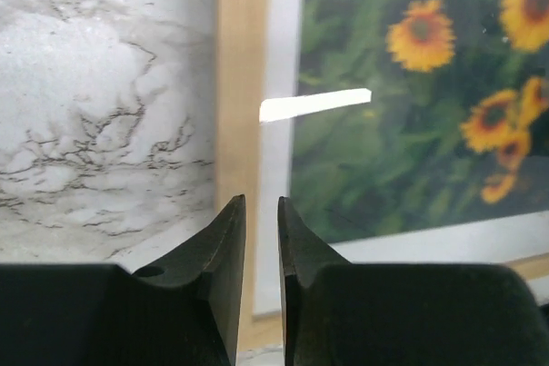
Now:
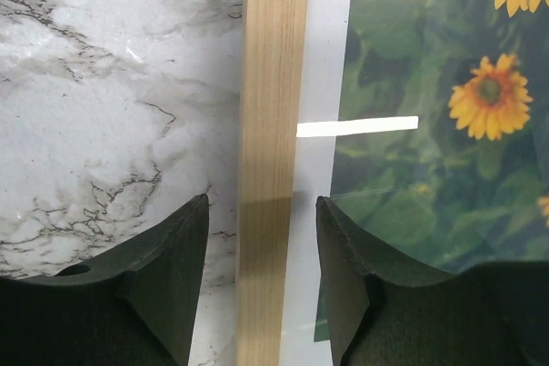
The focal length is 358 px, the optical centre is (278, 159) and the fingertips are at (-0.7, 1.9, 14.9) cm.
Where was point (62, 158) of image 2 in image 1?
[52, 92]
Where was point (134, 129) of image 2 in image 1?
[119, 66]
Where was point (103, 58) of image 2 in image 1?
out of view
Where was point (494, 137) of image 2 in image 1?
[425, 70]
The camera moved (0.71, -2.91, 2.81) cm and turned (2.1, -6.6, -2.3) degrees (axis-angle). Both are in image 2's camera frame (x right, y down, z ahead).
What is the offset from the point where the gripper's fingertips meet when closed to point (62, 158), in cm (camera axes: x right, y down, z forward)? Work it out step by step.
Same point in image 1: (52, 92)
Lens distortion: small
Corrected for the turn = (52, 92) rotated by (-2.1, 6.6, 2.3) degrees = (110, 102)
Disparity in y = 102 − 158 = -56 px
Pixels from centre = 102 − 159 = -57 px
Depth = (focal length × move down − pixels from centre × move ahead) / disparity = (358 × (-2.91) − (-57) × 2.81) / (-56) = (-1041.78 − (-160.17)) / (-56) = -881.61 / (-56) = 15.7 cm
Right of the camera = (x − centre x) × depth / focal length = (62 − 278) × 15.7 / 358 = -9.5 cm
Down from the camera = (y − centre y) × depth / focal length = (158 − 159) × 15.7 / 358 = 0.0 cm
From the fingertips = (right, down, depth) − fingertips = (-9.5, 0.0, 15.7) − (-0.7, 1.9, 14.9) = (-8.8, -1.9, 0.8) cm
Between the fingers? no
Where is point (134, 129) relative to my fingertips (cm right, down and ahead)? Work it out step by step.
Same point in image 1: (119, 66)
Lens distortion: small
Corrected for the turn = (119, 66) rotated by (-2.1, 6.6, 2.3) degrees = (171, 78)
Disparity in y = 78 − 129 = -51 px
Pixels from centre = 78 − 159 = -81 px
Depth = (focal length × move down − pixels from centre × move ahead) / disparity = (358 × (-2.91) − (-81) × 2.81) / (-51) = (-1041.78 − (-227.61)) / (-51) = -814.17 / (-51) = 16.0 cm
Right of the camera = (x − centre x) × depth / focal length = (134 − 278) × 16.0 / 358 = -6.4 cm
Down from the camera = (y − centre y) × depth / focal length = (129 − 159) × 16.0 / 358 = -1.3 cm
From the fingertips = (right, down, depth) − fingertips = (-6.4, -1.3, 16.0) − (-0.7, 1.9, 14.9) = (-5.7, -3.2, 1.1) cm
Between the fingers? no
